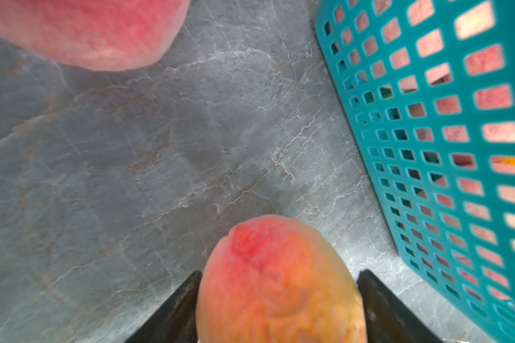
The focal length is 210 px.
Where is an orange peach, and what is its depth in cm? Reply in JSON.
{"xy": [279, 292], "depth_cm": 6.3}
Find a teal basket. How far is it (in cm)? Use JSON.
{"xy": [450, 56], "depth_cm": 6.4}
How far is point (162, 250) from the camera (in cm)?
10.3
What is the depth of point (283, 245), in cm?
7.0
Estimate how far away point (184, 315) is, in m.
0.075
